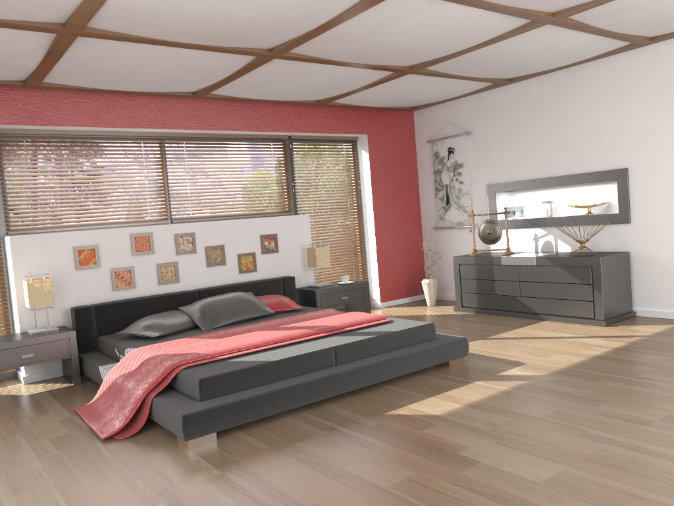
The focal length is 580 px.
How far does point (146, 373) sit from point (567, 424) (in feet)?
7.87

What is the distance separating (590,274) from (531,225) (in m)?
1.18

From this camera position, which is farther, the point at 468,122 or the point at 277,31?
the point at 468,122

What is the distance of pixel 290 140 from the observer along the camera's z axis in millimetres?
6607

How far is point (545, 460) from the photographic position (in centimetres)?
254

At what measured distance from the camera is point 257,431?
3.19 m

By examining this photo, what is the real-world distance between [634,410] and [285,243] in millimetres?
3903

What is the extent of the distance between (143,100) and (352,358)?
3.25 meters

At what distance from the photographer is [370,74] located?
5167 millimetres

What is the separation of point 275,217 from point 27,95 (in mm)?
2491

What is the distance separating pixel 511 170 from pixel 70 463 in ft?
16.7

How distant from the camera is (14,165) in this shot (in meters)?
4.99

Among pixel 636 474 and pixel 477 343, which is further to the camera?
pixel 477 343

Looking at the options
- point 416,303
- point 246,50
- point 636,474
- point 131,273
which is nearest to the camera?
point 636,474

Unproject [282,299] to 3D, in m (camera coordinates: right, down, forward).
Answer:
(-0.50, 0.43, 5.39)

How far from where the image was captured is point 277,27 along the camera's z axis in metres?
3.63

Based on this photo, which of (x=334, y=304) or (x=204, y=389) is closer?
(x=204, y=389)

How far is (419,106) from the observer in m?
6.96

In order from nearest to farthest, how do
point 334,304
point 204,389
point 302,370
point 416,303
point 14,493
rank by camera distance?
point 14,493 < point 204,389 < point 302,370 < point 334,304 < point 416,303

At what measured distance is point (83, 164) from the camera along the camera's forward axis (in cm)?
532

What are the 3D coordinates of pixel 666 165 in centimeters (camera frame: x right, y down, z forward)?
(287, -76, 508)

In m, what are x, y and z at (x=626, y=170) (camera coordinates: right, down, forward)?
(2.65, -0.75, 5.35)

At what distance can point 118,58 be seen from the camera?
402 centimetres
